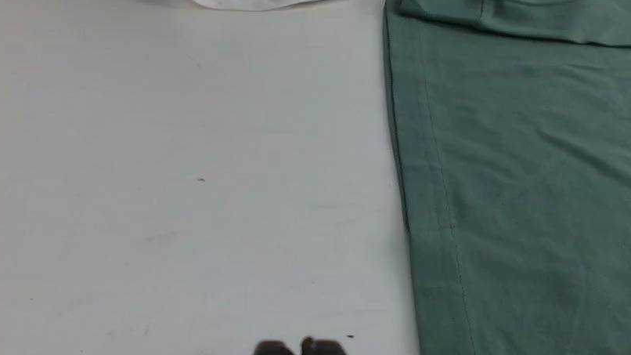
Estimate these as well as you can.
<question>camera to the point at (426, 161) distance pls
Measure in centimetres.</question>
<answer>Depth: 38.5 centimetres.</answer>
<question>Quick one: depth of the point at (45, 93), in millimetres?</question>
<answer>432 millimetres, roughly.</answer>
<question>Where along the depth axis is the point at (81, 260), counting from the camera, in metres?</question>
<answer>The point at (81, 260) sits about 0.316 metres away.</answer>
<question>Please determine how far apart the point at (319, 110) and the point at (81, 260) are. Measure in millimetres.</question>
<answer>Around 173 millimetres, point to point.</answer>
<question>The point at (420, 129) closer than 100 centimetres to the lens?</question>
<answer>yes</answer>
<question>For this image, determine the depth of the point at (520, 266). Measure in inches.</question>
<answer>Maybe 12.7 inches.</answer>
